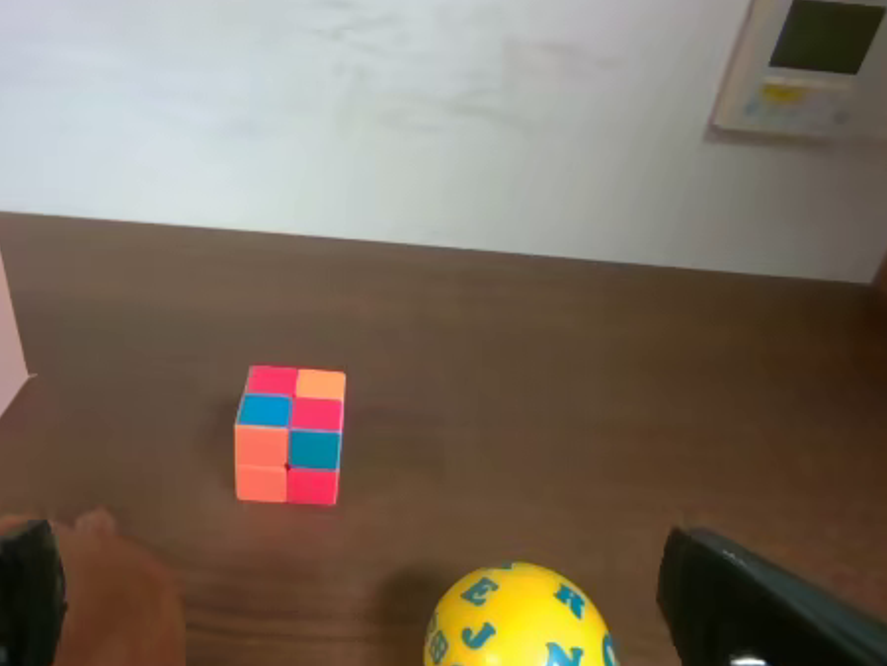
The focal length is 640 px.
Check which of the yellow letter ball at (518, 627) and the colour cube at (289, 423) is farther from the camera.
The colour cube.
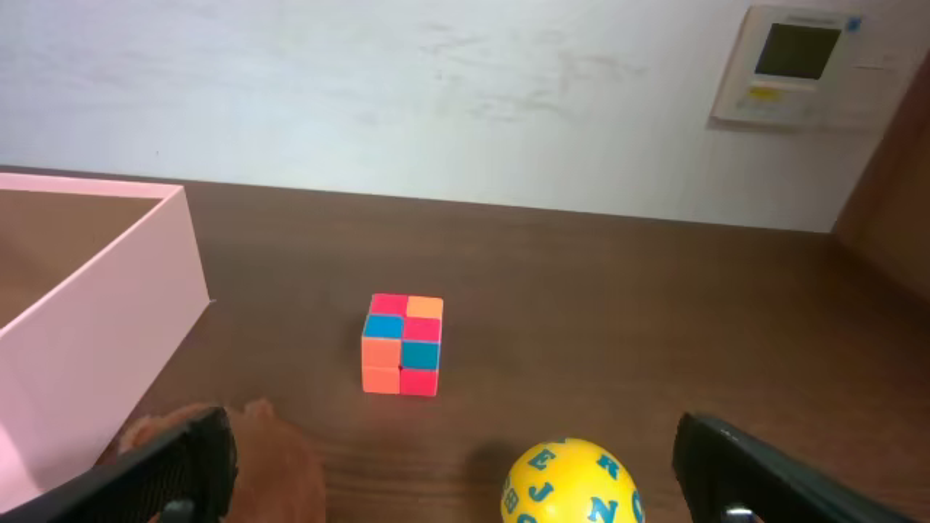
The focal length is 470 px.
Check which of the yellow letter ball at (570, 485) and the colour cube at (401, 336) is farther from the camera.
The colour cube.
